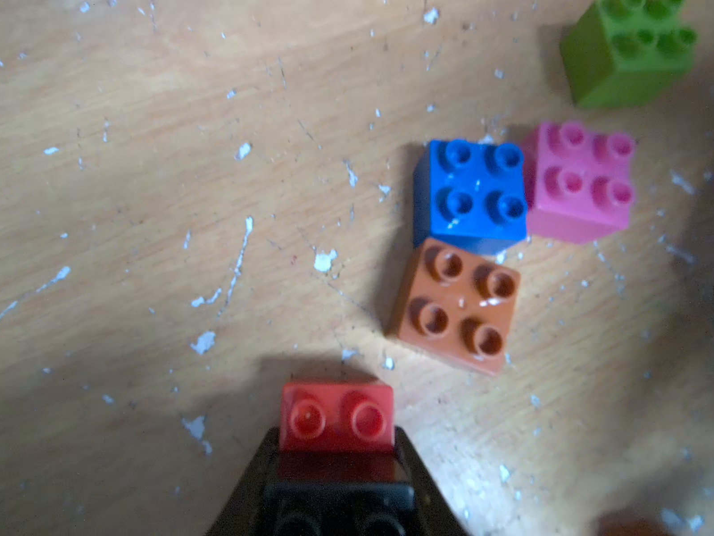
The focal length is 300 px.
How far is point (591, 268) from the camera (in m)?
0.114
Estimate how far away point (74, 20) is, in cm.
12.4
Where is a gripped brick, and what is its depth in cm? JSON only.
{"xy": [336, 414], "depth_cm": 8.3}
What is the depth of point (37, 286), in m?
0.104
